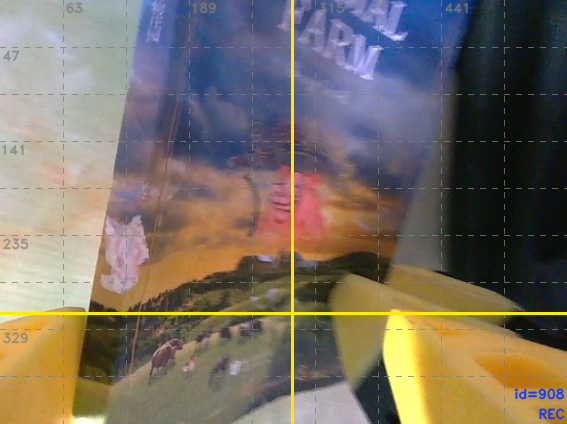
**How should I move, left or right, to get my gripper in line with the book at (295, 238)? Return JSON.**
{"estimate": "right"}

